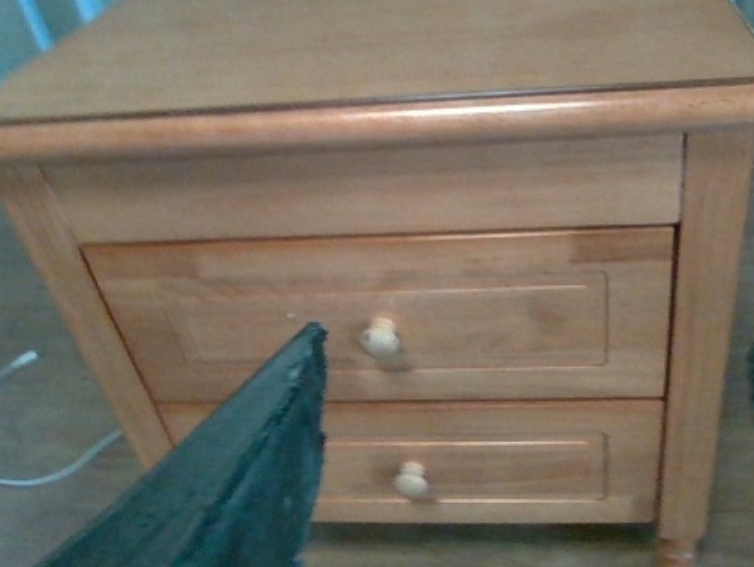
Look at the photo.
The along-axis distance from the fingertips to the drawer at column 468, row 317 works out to 29 cm.
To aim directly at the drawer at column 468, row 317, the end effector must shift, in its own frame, down.
